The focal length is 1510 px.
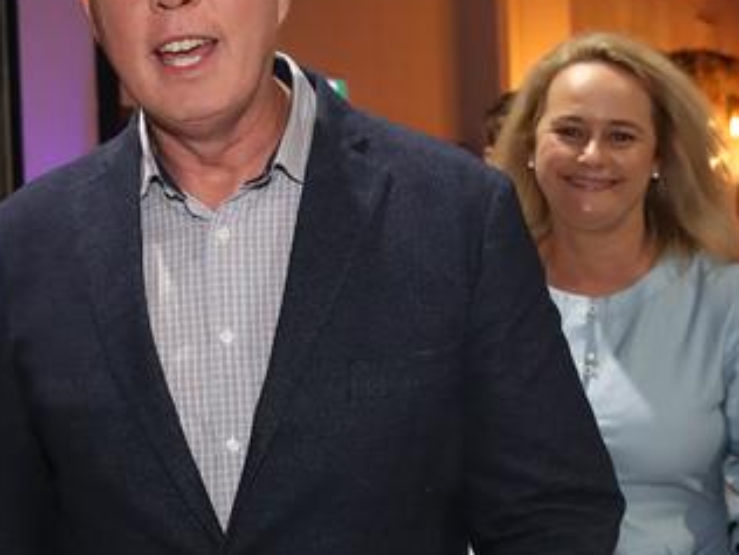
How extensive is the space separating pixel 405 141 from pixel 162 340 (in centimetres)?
31

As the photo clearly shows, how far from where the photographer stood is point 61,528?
1481 millimetres

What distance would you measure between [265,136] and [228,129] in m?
0.06

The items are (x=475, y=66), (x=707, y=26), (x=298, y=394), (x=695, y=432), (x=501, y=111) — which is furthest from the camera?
(x=707, y=26)

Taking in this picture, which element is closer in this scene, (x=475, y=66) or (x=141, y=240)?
(x=141, y=240)

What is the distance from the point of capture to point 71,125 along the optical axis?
6.21m

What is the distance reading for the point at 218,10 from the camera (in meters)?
1.41

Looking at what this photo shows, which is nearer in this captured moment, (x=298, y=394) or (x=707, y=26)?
(x=298, y=394)

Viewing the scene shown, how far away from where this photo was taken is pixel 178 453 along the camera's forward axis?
137 cm

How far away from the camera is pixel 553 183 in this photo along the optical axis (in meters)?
2.36

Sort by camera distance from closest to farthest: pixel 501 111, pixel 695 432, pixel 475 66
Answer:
pixel 695 432
pixel 501 111
pixel 475 66

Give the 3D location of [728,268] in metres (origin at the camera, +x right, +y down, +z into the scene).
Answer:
(0.54, -0.01, 2.31)

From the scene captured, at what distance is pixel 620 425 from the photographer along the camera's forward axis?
86.2 inches

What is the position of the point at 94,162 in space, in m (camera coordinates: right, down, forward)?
(-0.29, -0.12, 1.56)

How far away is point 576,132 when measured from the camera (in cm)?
237

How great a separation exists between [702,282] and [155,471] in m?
1.16

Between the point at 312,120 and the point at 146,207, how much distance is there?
0.63 feet

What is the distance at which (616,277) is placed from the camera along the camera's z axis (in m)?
2.36

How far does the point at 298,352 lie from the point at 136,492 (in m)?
0.20

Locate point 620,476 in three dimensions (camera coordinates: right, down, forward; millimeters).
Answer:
(360, 284, 2182)

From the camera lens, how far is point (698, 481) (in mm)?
2193

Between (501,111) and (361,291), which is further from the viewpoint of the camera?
(501,111)

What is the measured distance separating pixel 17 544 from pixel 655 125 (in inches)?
52.5
